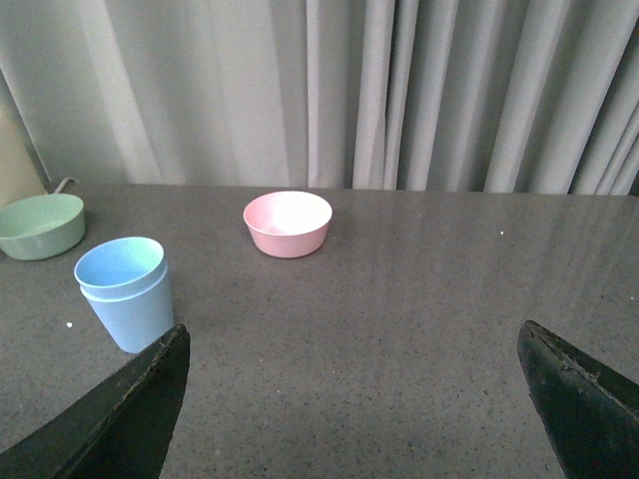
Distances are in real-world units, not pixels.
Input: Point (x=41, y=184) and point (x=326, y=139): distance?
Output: Roughly 18.9 inches in a straight line.
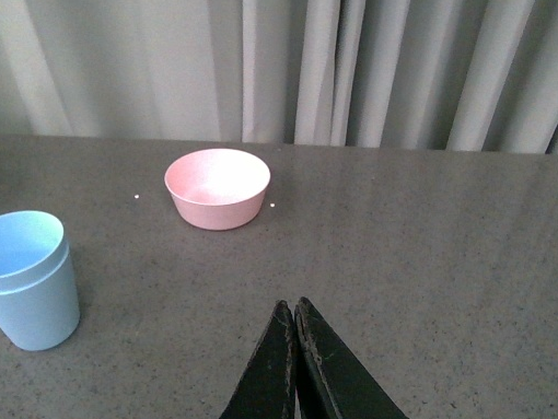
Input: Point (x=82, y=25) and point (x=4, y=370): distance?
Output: Roughly 17.9 inches in a straight line.
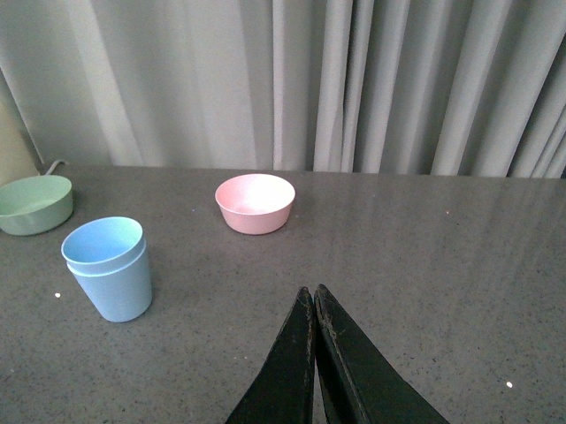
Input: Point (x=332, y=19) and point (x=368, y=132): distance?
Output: Roughly 8.1 inches in a straight line.
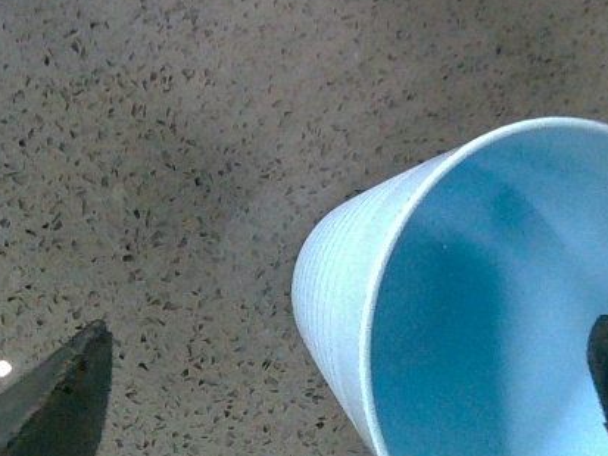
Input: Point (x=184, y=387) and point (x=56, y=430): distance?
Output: Roughly 3.3 inches in a straight line.
